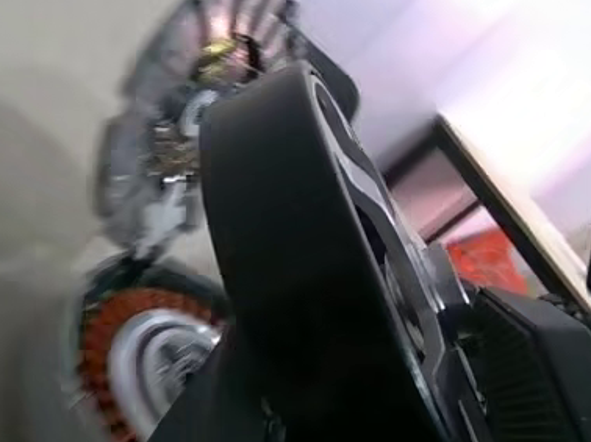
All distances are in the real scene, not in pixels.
Operator: Length of the straight line joining the spot at <565, 397> and the spot at <125, 178>?
Robot: They're about 10.6 cm apart.
Operator: Please report the distance between the lens and the spot at <52, 361>.
Robot: Roughly 17.8 cm from the viewpoint.
Operator: How far off is the spot at <55, 78> from the spot at <52, 361>?
Robot: Around 15.1 cm, point to point.
Operator: Which sits in front relative to the camera, the spot at <565, 397> or the spot at <128, 235>?
Robot: The spot at <565, 397> is closest.
